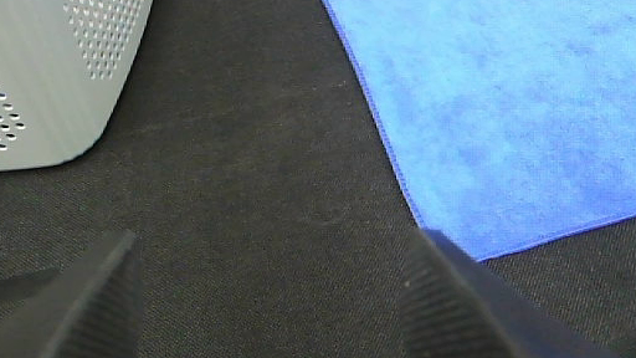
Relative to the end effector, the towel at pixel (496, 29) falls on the right.
